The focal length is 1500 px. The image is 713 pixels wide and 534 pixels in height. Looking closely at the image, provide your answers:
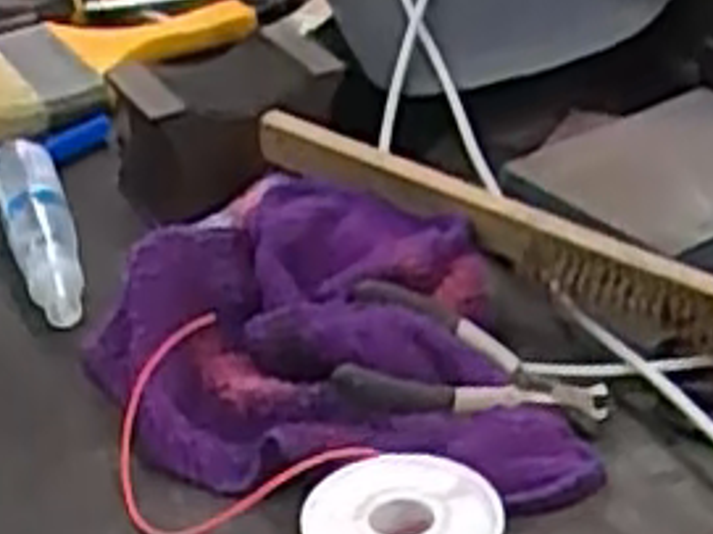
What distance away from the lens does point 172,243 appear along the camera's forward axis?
1.903 ft

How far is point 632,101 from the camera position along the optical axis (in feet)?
2.422

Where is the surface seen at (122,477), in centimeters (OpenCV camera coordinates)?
(-8.2, 7.3, 51.8)

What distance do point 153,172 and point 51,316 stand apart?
0.132 m

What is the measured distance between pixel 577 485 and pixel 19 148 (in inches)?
12.48

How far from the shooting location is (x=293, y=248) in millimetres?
591

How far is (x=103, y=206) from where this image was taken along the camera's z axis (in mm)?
755

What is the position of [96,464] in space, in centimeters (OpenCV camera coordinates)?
(-9.2, 6.9, 52.2)

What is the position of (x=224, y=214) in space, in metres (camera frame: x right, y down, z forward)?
(-0.054, -0.022, 0.624)

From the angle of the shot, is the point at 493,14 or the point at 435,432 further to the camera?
the point at 493,14

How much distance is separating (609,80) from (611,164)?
10.7 cm

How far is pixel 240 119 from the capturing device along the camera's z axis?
66.7 centimetres

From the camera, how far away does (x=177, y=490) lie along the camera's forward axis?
1.691 ft

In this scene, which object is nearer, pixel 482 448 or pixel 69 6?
pixel 482 448

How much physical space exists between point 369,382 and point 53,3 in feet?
1.441

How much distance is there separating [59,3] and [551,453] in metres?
0.474

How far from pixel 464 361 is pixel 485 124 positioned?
0.236m

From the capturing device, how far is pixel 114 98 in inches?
28.27

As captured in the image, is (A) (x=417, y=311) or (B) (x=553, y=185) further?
(B) (x=553, y=185)

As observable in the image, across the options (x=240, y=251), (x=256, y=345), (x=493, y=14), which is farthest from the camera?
(x=493, y=14)

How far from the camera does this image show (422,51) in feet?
2.506

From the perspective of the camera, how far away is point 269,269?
59.3 centimetres

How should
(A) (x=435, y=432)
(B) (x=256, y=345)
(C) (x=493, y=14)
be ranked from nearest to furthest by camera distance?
(A) (x=435, y=432) → (B) (x=256, y=345) → (C) (x=493, y=14)
